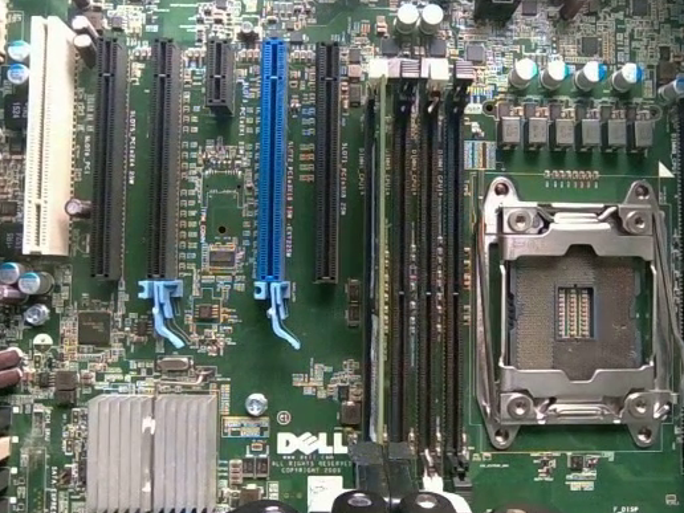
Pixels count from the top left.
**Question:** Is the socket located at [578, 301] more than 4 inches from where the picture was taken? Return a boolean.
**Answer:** True

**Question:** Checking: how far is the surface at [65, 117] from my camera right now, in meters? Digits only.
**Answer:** 0.199

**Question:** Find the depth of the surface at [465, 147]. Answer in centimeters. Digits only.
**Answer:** 20.5

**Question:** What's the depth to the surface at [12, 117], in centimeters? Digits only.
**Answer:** 20.0

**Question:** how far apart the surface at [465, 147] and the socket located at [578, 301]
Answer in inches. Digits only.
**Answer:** 2.9

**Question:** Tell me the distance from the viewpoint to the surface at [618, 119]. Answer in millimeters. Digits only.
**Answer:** 201

